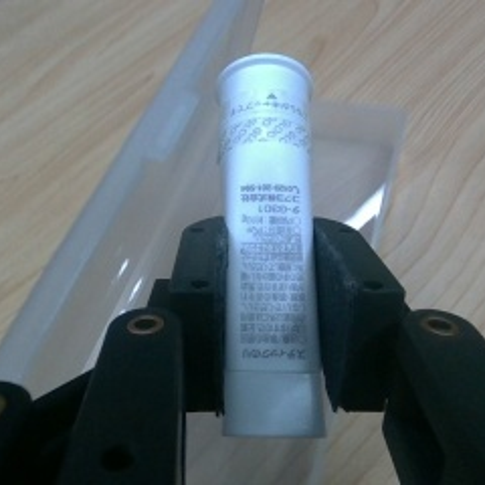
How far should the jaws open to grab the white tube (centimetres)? 1.9 cm.
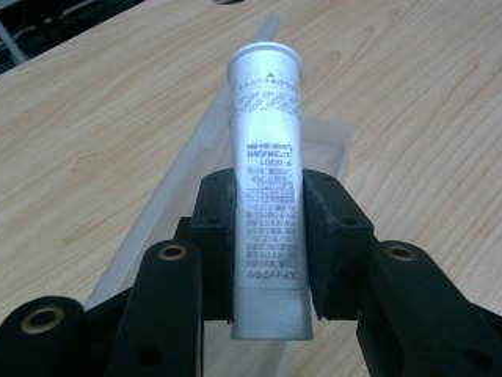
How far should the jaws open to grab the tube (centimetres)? 1.9 cm.
